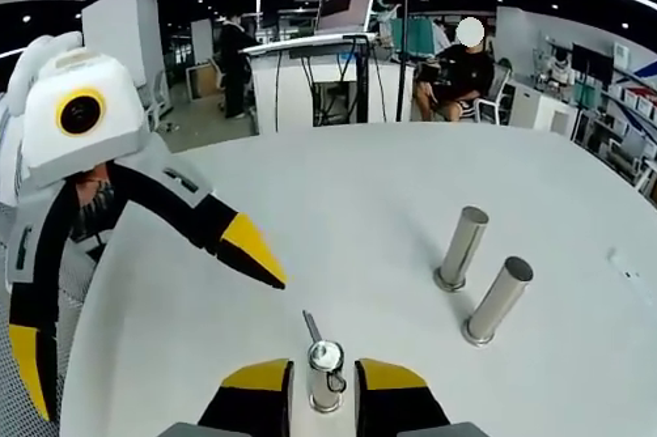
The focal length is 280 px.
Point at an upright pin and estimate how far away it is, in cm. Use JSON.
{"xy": [327, 394], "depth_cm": 11.3}
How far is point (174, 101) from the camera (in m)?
4.173
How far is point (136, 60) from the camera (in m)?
2.485
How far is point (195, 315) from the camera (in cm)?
18.5
